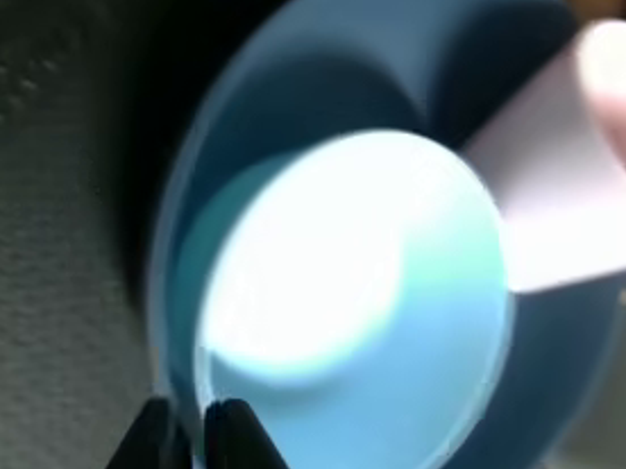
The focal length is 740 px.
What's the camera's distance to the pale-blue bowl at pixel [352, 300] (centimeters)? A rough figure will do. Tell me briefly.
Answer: The depth of the pale-blue bowl at pixel [352, 300] is 27 centimeters.
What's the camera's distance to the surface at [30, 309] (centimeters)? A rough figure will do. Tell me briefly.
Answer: The depth of the surface at [30, 309] is 22 centimeters.
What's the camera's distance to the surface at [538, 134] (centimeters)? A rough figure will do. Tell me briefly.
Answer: The depth of the surface at [538, 134] is 24 centimeters.
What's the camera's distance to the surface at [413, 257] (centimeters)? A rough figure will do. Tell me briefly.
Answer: The depth of the surface at [413, 257] is 27 centimeters.
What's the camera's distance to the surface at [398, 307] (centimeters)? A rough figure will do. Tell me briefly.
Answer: The depth of the surface at [398, 307] is 28 centimeters.
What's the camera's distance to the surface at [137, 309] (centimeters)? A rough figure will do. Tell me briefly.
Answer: The depth of the surface at [137, 309] is 24 centimeters.
